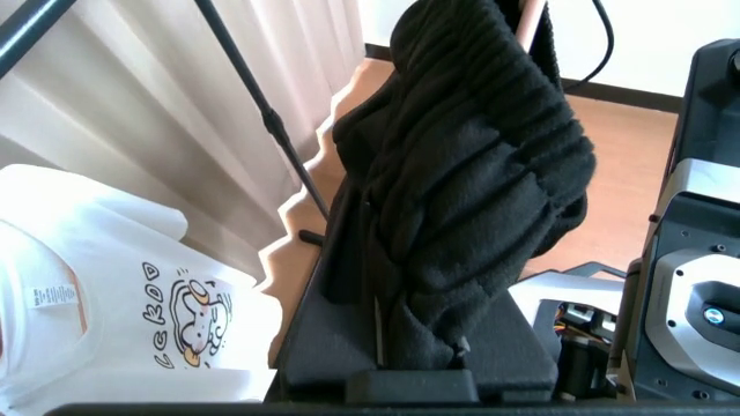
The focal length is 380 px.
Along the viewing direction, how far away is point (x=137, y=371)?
45.7cm
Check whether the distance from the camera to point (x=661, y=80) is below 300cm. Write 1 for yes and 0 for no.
1
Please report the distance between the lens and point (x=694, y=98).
51.6cm
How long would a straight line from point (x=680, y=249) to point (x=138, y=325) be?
70.5cm
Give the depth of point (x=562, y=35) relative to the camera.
141.6cm
